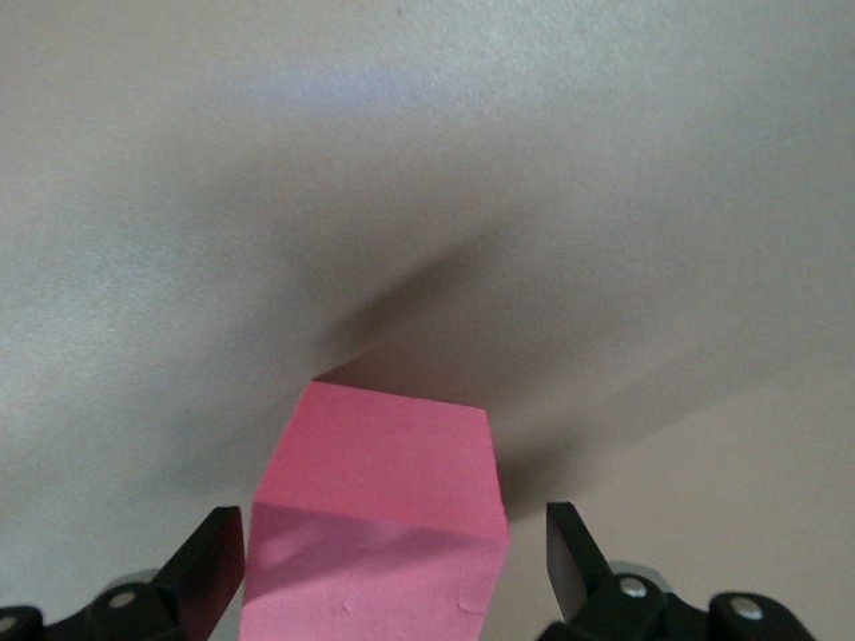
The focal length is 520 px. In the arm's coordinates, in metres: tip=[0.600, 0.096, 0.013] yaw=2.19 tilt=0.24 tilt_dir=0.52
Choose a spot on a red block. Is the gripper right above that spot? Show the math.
Red block: at (380, 522)
Going straight down, the gripper lands at: (396, 510)
Error right in the picture ≈ 0.001 m
Error up in the picture ≈ 0.032 m, ignoring height (the point only appears below the landing spot because of the viewpoint)
Picture right, in the arm's axes = (cos(yaw), sin(yaw)) = (cos(2.19), sin(2.19)) = (-0.580, 0.814)
Picture up, in the arm's axes = (-sin(yaw), cos(yaw)) = (-0.814, -0.580)
Move = error right × picture right + error up × picture up = 0.001 × (-0.580, 0.814) + 0.032 × (-0.814, -0.580) = (-0.027, -0.018) m
Goal = tip + move = (0.600, 0.096) + (-0.027, -0.018) = (0.573, 0.078) m
Length of the move = √((-0.027)² + (-0.018)²) = 0.032 m
Lined up (within 0.02 m)? 0.032 ≥ 0.02, so no
